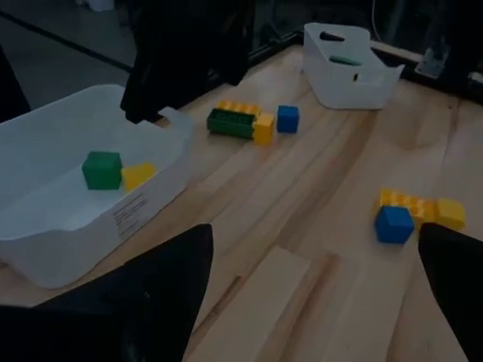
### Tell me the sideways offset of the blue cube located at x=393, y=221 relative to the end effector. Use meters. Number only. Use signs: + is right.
0.098

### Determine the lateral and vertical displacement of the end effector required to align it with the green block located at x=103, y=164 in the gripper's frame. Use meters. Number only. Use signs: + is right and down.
(-0.205, 0.040)

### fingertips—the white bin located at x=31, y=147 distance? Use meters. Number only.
0.348

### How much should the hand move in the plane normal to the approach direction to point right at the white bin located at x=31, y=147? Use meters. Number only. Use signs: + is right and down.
(-0.270, 0.020)

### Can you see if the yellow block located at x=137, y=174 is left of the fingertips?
yep

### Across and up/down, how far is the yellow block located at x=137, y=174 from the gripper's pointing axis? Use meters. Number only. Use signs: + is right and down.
(-0.169, 0.050)

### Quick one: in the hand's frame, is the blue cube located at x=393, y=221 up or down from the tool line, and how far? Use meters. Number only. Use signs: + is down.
0.099

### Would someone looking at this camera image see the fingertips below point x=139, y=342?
nope

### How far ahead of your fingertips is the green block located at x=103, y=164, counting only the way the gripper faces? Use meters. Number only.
0.226

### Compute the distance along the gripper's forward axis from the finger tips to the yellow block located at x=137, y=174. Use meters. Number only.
0.222

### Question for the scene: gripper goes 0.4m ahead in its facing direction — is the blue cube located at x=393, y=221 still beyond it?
nope

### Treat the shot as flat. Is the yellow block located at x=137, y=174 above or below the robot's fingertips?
above

